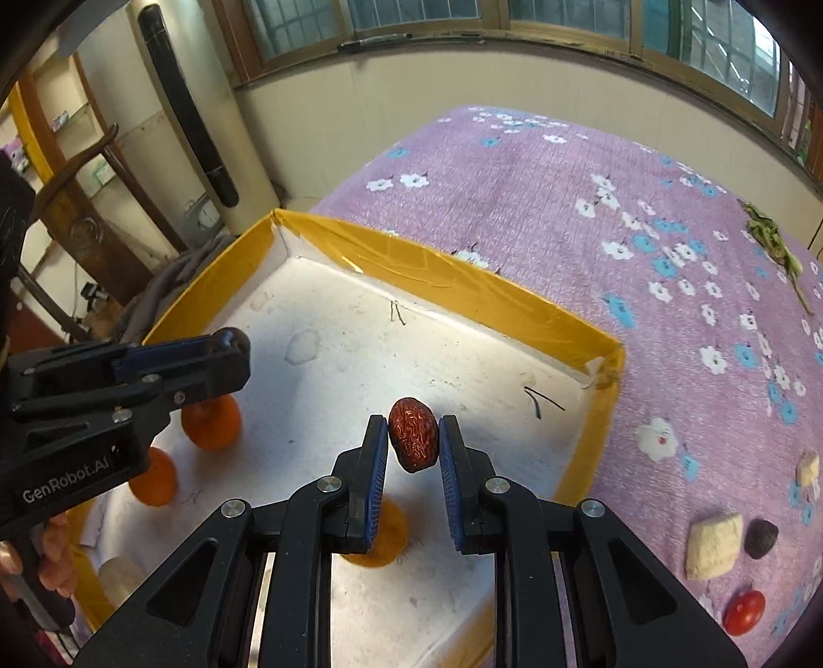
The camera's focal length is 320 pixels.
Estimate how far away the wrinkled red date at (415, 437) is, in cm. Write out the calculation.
Actual size ≈ 2.9 cm
Endpoints: (402, 398), (426, 469)
Size in pixels = √((426 − 402)² + (469 − 398)²) = 75 px
Distance from the camera = focal length × actual size / size in pixels = 320 × 2.9 / 75 = 12.4 cm
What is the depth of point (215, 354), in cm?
11.5
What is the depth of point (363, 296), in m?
0.191
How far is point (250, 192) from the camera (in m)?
1.424
